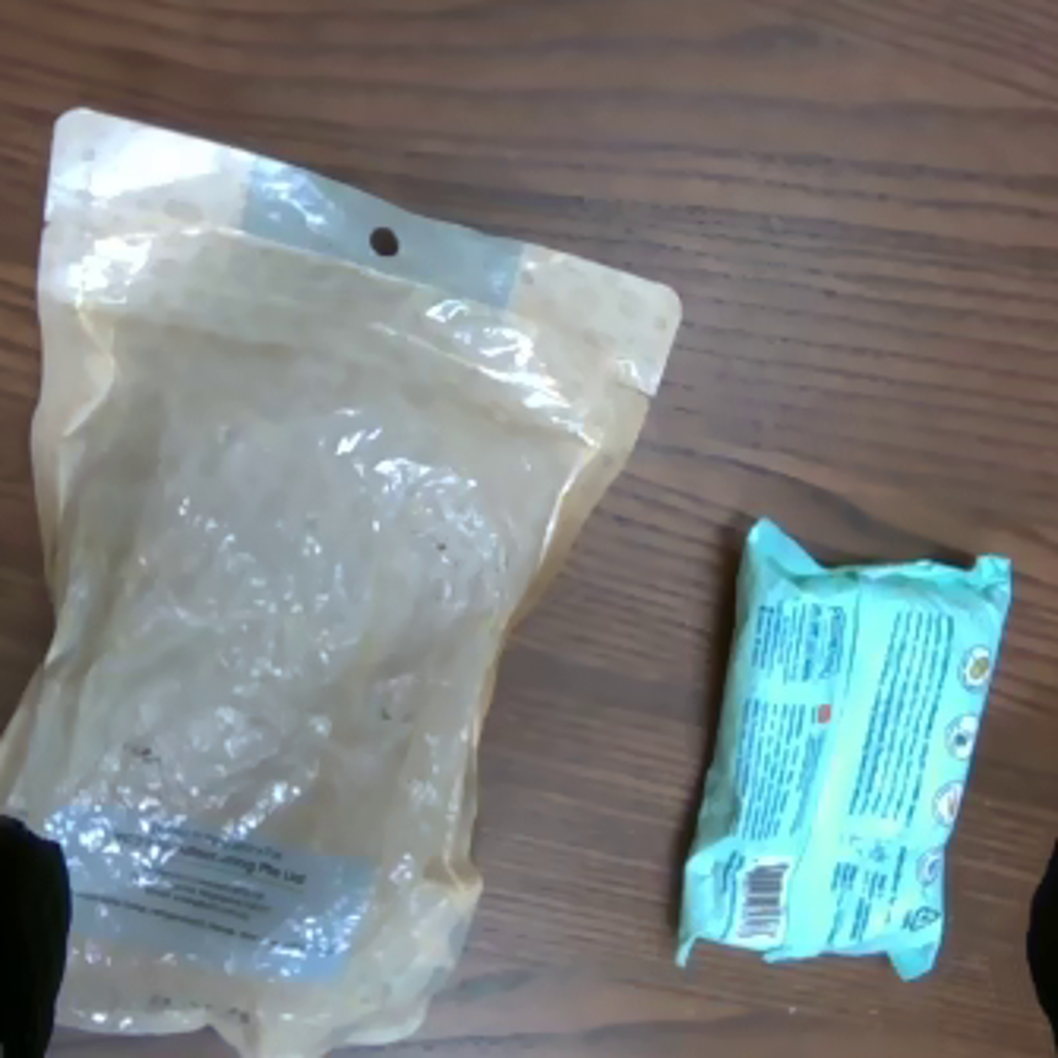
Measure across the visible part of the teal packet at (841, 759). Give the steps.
Actual span ≈ 7.1 cm
Edge pixels: (719, 737), (964, 782)
Span in the image = √((964 − 719)² + (782 − 737)²) = 249 px
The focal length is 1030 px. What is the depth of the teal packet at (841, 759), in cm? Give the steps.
Depth = focal length × actual span / span in the image = 1030 × 7.1 / 249 = 29.4 cm
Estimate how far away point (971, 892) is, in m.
0.316
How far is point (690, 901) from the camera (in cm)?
28.9
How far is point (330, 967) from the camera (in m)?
0.260
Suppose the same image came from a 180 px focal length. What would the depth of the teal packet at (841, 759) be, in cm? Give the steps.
Depth = focal length × actual span / span in the image = 180 × 7.1 / 249 = 5.1 cm
